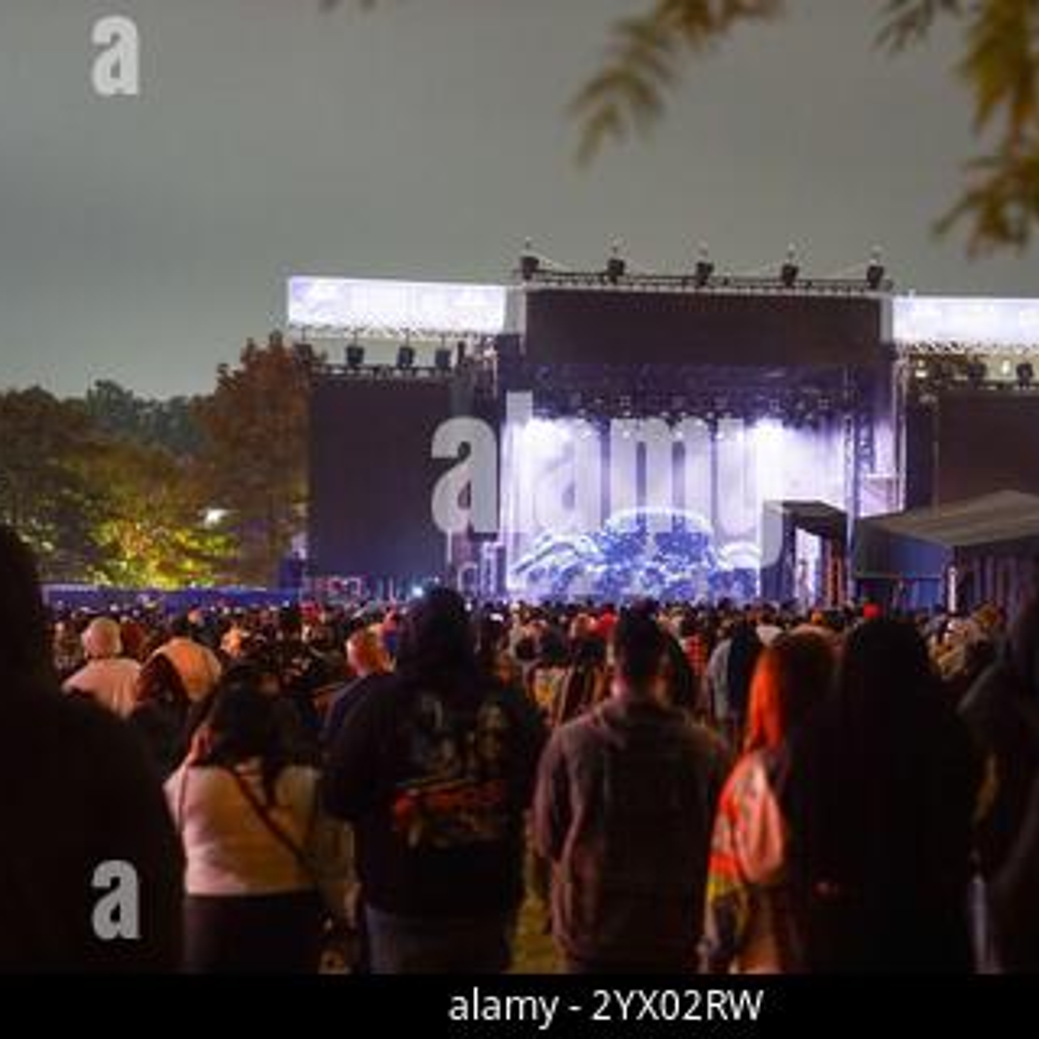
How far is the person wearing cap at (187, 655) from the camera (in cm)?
810.9
